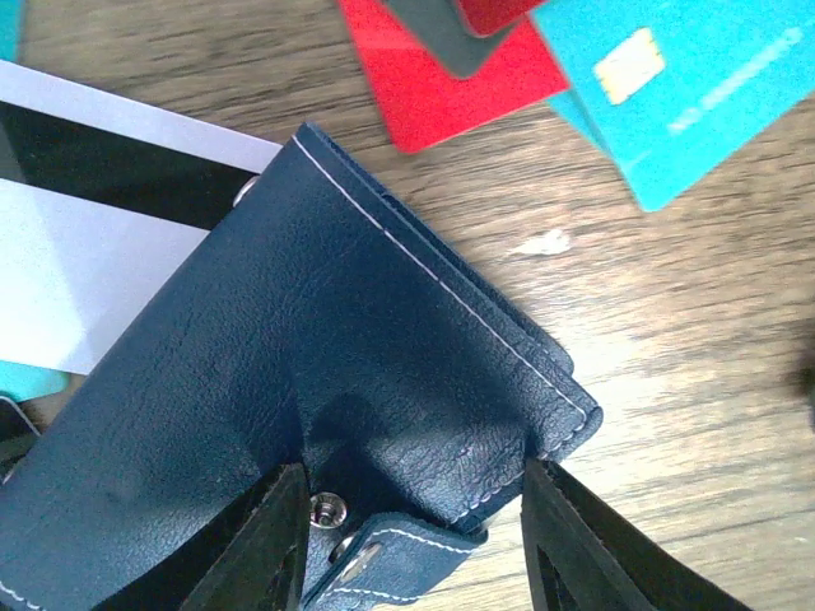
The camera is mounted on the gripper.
How far ahead of the fingertips is the teal rectangular plastic card located at 678,82, measured along the gripper's pointing direction? For the fingertips to be even with the teal rectangular plastic card located at 678,82, the arm must advance 2.8 cm.
Please state the horizontal and vertical adjustment that aligns the gripper's axis with the teal rectangular plastic card located at 678,82. Lining up the fingers on the teal rectangular plastic card located at 678,82 means moving them 4.8 cm to the right and 7.1 cm up.
